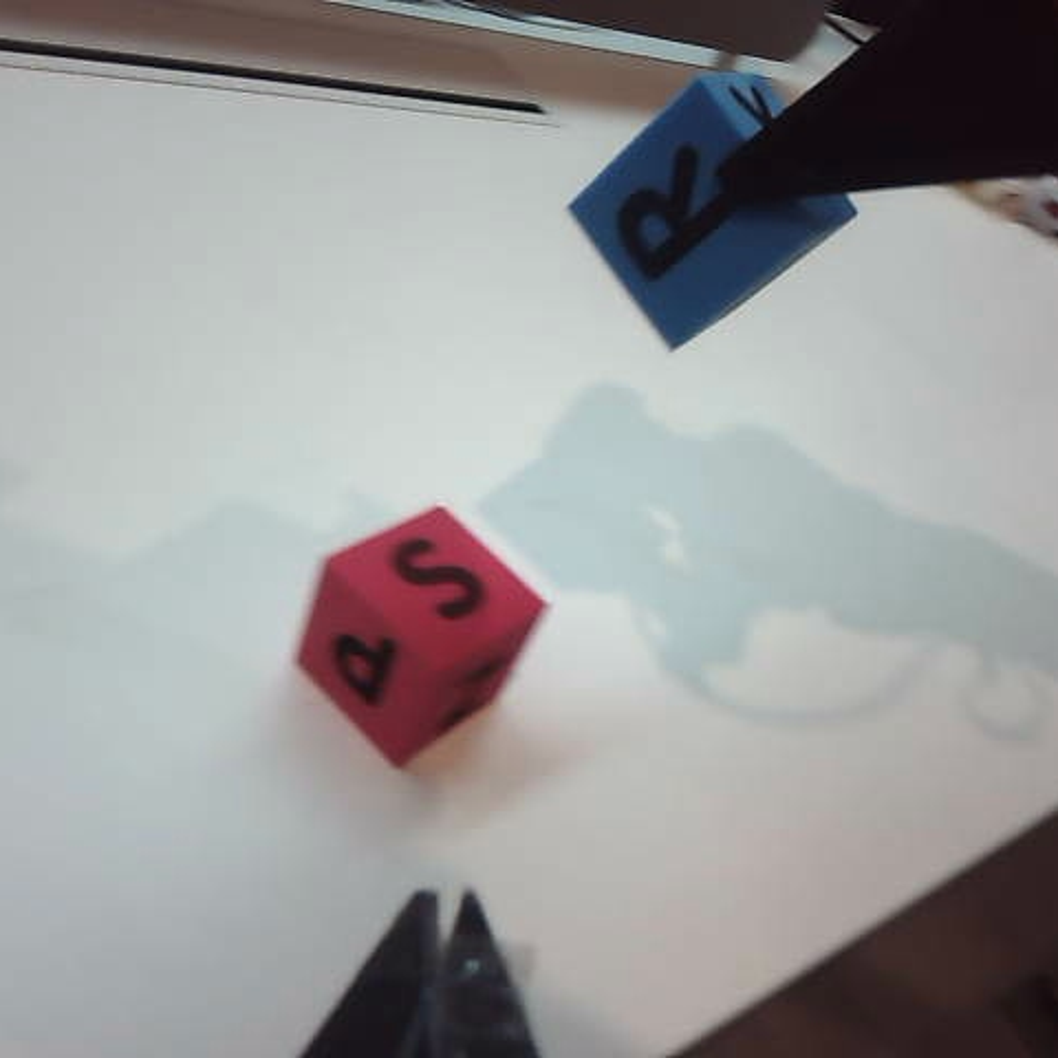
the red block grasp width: 7.0 centimetres.
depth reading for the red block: 29.7 centimetres.
